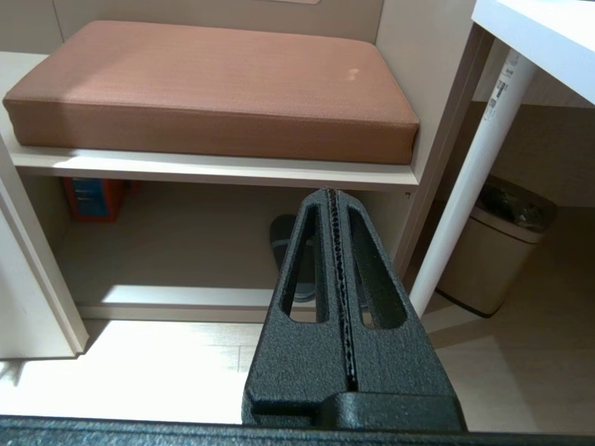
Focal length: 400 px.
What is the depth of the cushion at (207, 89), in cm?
67.0
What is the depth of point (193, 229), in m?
1.044
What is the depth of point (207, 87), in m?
0.684
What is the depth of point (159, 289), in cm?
90.5
